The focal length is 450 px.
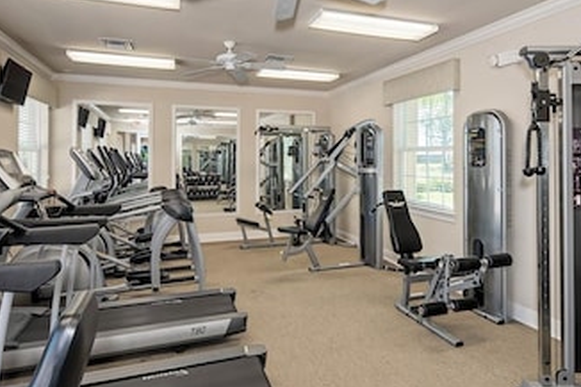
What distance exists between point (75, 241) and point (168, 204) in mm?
1556

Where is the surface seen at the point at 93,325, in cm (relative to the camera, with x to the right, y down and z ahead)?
(-53, 35, 131)

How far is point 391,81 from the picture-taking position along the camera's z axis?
17.3 feet

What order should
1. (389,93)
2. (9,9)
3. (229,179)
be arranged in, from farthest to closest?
(229,179), (389,93), (9,9)

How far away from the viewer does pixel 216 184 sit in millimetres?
7493

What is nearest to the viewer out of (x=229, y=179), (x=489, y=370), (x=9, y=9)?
(x=489, y=370)

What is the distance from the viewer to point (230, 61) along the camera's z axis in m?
4.39

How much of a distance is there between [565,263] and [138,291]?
3.86 meters

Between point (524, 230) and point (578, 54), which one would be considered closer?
point (578, 54)

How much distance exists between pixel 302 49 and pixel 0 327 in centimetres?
364

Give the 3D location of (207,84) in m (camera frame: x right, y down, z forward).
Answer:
(-1.24, -1.71, 6.82)

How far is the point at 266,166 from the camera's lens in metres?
7.45

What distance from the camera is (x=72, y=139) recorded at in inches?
257

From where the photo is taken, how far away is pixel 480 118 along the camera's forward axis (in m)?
3.68

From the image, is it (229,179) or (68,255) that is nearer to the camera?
(68,255)

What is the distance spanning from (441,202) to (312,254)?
1.58 metres

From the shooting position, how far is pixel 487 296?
149 inches

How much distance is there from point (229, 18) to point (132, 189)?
3820 millimetres

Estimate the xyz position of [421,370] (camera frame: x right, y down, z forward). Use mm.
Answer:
(835, 1082, 2864)

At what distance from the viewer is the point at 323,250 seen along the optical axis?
6.36 metres

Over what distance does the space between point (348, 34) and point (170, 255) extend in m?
3.66

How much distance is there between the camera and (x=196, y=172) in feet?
24.1
